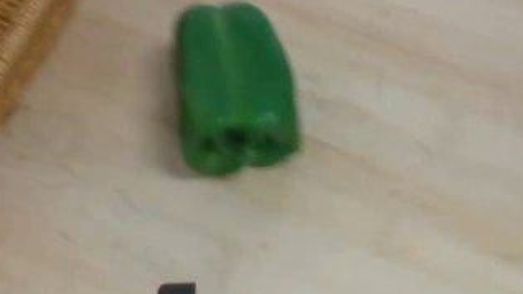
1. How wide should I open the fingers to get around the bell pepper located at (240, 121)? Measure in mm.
Roughly 57 mm.
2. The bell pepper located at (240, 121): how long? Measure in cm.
It comes to about 8.5 cm.
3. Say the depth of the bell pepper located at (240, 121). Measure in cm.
About 48.7 cm from the camera.
